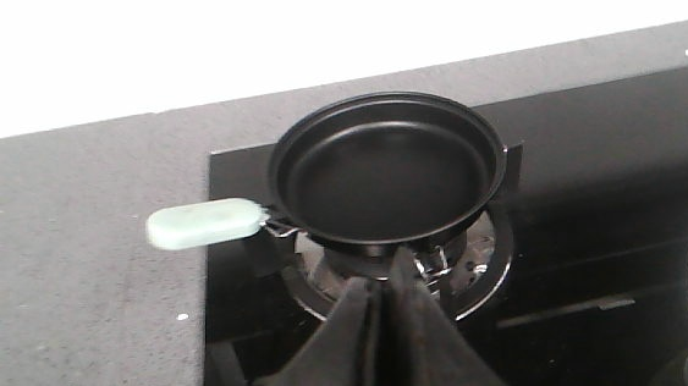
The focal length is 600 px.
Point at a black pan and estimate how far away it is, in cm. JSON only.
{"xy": [379, 172], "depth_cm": 44.6}
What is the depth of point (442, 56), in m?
0.688
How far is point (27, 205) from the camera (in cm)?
54.5
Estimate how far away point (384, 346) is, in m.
0.106
